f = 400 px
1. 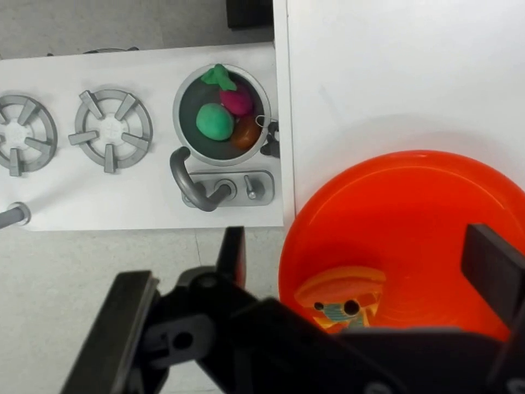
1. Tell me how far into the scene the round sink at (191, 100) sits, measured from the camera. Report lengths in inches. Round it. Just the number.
27
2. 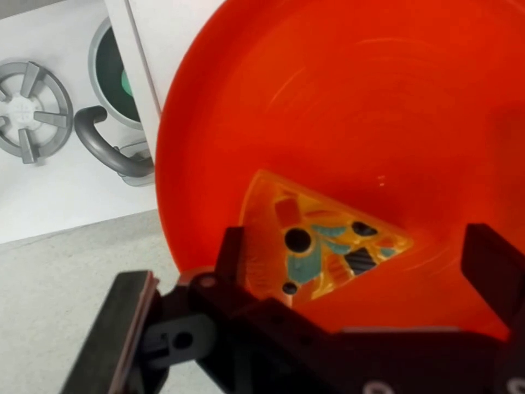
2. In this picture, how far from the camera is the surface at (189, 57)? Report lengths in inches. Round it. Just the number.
6
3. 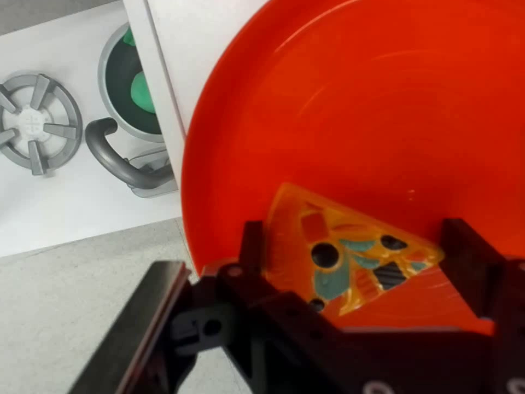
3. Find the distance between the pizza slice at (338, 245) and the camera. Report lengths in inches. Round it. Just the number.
6
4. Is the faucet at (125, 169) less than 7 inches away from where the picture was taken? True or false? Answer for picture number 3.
false
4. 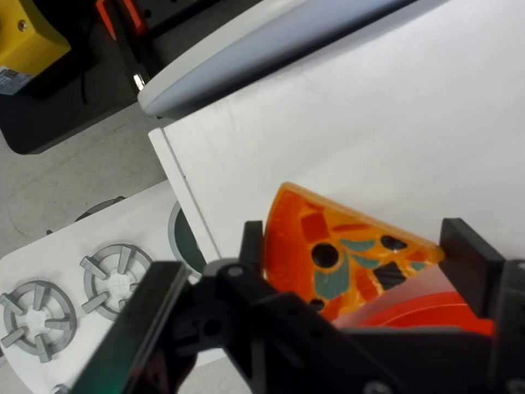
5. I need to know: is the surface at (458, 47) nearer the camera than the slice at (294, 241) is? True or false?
false
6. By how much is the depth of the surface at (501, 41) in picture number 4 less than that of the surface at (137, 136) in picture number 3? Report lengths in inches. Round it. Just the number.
15
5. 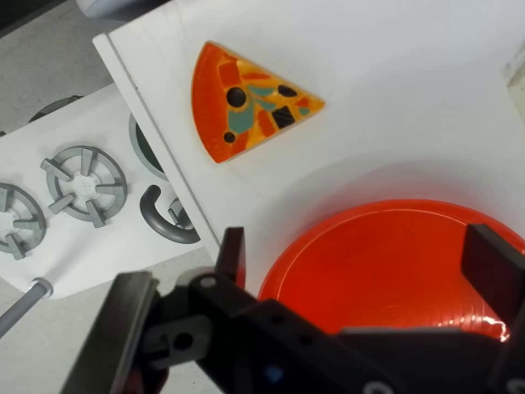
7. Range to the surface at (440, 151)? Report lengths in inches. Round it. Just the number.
9
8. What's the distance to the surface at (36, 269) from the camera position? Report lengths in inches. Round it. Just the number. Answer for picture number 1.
51
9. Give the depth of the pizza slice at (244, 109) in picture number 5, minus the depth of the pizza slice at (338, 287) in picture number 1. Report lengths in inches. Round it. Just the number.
-2
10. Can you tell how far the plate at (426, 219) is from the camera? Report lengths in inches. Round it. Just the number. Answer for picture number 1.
11
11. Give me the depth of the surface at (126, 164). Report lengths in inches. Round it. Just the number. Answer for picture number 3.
17
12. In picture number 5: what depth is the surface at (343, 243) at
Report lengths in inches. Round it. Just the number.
10
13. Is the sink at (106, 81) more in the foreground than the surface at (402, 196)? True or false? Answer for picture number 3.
false
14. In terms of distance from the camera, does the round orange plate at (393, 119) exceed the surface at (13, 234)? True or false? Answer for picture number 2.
false
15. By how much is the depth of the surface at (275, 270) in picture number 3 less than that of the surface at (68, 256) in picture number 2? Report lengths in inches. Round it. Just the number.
38
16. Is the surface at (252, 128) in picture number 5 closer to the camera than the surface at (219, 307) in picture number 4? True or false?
false
